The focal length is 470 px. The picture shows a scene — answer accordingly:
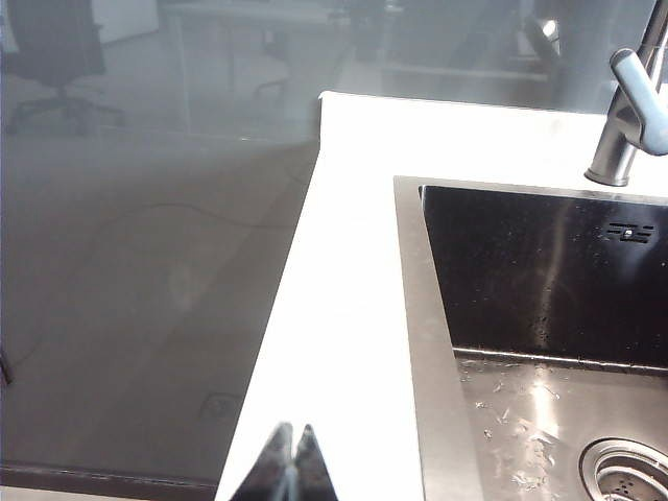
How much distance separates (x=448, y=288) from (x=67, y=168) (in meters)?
0.527

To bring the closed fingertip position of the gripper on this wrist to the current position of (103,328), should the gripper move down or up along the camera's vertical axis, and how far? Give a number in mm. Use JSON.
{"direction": "down", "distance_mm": 86}

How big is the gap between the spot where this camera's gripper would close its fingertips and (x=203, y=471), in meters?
0.956

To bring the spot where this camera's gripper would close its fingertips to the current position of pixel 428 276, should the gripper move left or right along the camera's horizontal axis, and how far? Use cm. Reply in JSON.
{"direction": "right", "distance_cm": 6.7}

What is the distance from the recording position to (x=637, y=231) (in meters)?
0.478

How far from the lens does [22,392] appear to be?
843mm

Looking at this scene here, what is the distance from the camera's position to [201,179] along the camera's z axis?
0.644m

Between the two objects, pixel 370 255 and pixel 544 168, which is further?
pixel 544 168

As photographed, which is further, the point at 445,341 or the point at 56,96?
the point at 56,96

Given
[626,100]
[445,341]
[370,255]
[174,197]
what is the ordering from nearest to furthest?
[445,341] → [370,255] → [626,100] → [174,197]

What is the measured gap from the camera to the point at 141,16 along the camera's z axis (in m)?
0.553

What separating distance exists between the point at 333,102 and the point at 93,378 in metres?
0.628

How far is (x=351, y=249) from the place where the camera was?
336 millimetres

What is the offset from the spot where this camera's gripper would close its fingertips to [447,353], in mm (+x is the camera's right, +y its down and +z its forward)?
(64, 15, 154)

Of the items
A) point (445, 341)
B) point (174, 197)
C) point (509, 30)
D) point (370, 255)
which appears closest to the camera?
point (445, 341)

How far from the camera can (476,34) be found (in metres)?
0.556

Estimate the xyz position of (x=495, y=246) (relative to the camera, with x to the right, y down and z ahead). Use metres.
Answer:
(0.158, -0.005, 0.492)

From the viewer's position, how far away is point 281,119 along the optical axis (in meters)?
0.604

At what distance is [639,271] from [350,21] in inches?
16.62

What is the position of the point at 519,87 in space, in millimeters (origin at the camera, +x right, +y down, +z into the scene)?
(215, -201, 581)

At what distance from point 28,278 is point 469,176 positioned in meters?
0.666

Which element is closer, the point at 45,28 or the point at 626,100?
the point at 626,100

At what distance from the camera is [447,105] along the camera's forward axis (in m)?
0.580

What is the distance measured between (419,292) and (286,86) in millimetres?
387

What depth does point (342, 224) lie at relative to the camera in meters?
0.371

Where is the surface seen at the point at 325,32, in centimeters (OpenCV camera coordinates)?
(-2.1, -25.7, 55.8)

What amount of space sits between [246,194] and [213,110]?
0.117 m
